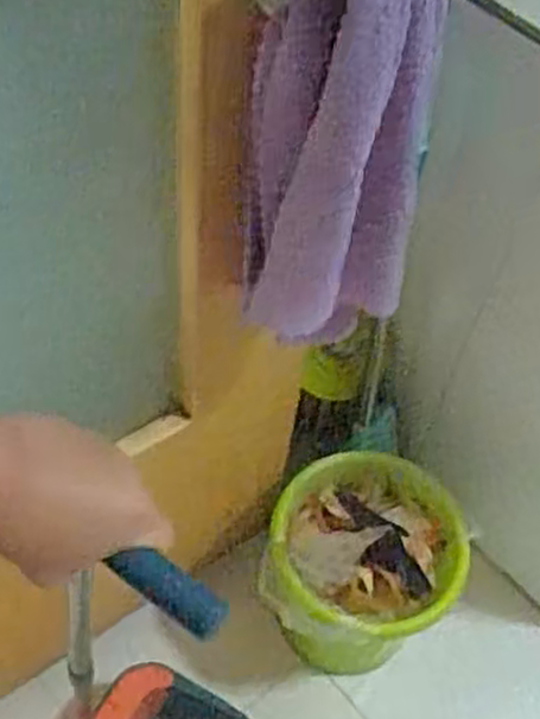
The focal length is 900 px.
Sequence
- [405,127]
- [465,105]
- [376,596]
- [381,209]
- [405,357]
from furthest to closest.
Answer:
[405,357], [376,596], [465,105], [381,209], [405,127]

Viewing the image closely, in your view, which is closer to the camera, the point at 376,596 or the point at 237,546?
the point at 376,596

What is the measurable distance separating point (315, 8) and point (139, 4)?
10.2 centimetres

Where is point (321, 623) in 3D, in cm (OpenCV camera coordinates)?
(5.6, 29.2, 100.0)

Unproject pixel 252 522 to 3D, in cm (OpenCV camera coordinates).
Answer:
(-2.4, 22.2, 122.5)

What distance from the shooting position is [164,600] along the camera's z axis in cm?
46.3

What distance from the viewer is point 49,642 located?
41.94 inches

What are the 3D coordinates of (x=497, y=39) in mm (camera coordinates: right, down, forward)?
(189, -265, 751)

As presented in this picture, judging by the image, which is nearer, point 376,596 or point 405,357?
point 376,596

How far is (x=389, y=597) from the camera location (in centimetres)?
103.8

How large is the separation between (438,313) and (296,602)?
37.5 centimetres

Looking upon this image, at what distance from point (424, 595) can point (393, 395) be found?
10.32 inches

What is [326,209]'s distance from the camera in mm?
589

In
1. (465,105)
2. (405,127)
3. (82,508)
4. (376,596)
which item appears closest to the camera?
(82,508)

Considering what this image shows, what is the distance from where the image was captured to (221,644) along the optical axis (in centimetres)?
117.0

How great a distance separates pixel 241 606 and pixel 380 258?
66.0cm

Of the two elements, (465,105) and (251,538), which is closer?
(465,105)

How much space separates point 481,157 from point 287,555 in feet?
1.60

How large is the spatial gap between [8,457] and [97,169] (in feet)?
0.96

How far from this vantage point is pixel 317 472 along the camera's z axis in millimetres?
1109

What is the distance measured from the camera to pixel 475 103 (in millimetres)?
832

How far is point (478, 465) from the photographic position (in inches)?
46.79

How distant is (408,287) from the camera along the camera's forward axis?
3.500ft
